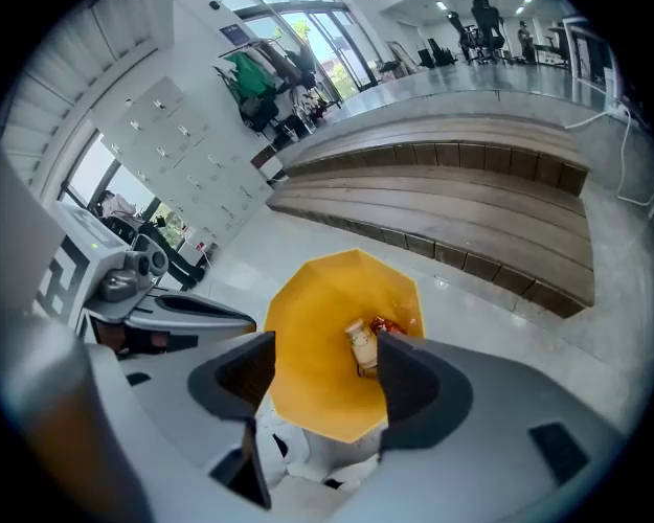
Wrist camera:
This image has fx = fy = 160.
Input: Report the depth value at the red wrapper.
Output: Approx. 36.5 centimeters
Input: Give a pixel on the wooden steps, and its distance along the optical axis in centimeters.
Output: 460,218, 33.7 centimeters
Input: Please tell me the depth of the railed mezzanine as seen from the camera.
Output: No railed mezzanine in view, so I can't say.
Input: Tell me the distance from the viewpoint to the spot at pixel 309,136.
Output: Approx. 122.1 centimeters
Input: What depth would a depth sensor at the camera report for the spot at pixel 245,151?
Output: Approx. 170.2 centimeters
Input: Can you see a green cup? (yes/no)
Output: No
